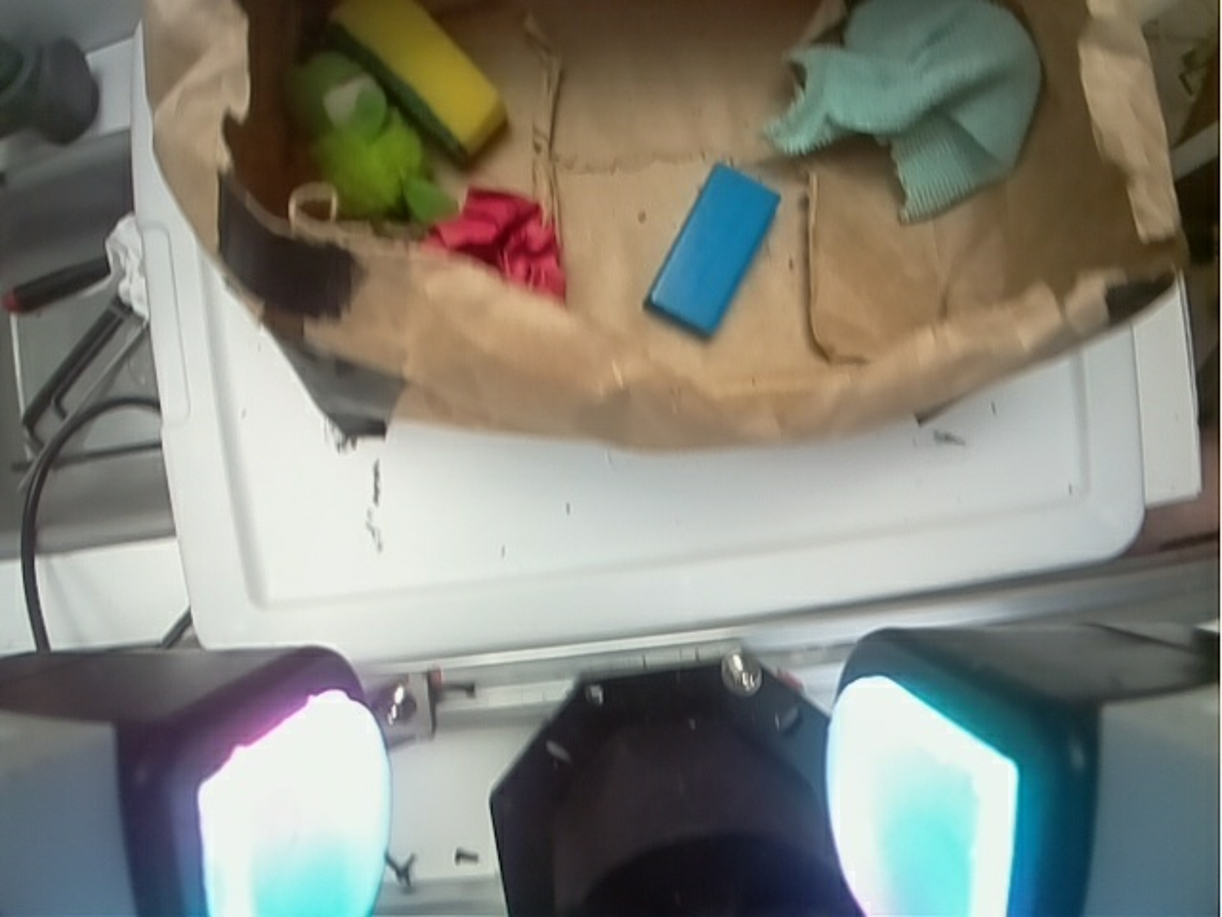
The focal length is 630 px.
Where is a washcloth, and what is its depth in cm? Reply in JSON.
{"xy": [936, 77], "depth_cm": 20.5}
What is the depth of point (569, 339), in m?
0.129
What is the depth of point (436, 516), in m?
0.276
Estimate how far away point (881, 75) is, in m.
0.218
